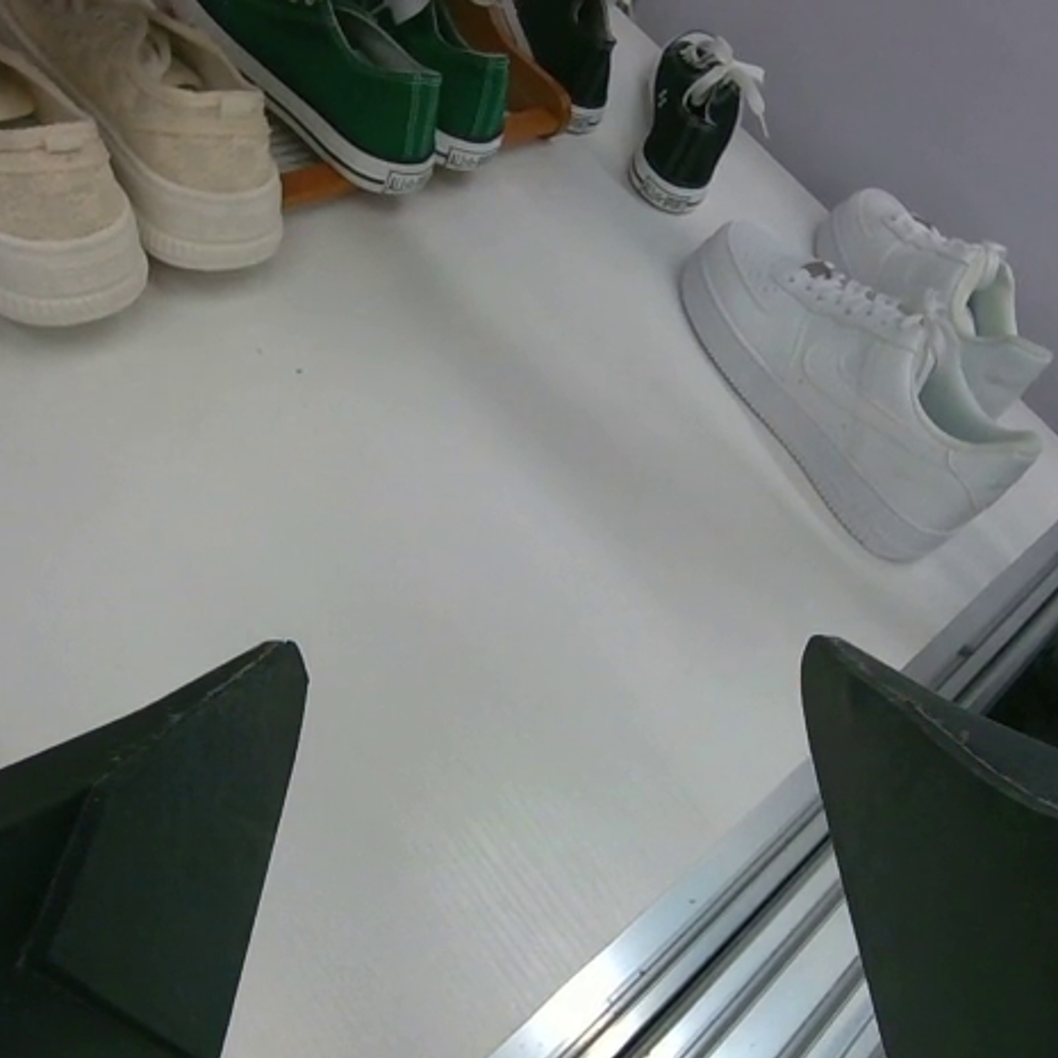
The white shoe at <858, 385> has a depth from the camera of 55.1 centimetres.
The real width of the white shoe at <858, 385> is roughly 11.6 centimetres.
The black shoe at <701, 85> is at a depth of 69.8 centimetres.
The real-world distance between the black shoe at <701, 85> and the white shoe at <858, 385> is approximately 31.1 centimetres.
